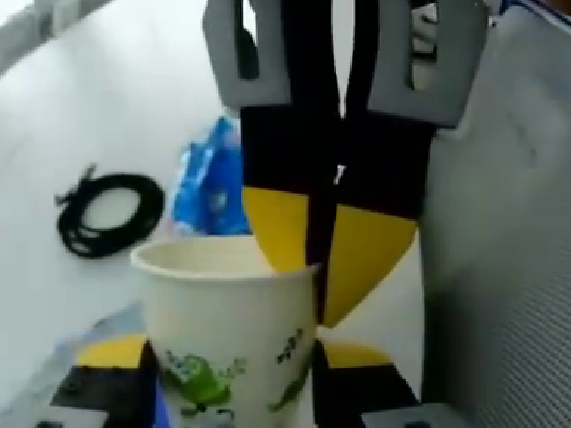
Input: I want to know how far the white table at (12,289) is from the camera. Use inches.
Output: About 8.3 inches.
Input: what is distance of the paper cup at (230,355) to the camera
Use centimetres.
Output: About 8.1 centimetres.
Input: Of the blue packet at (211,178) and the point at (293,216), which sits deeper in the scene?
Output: The blue packet at (211,178).
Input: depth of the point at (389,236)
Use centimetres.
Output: About 7.4 centimetres.
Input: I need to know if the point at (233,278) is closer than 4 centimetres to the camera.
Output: No.
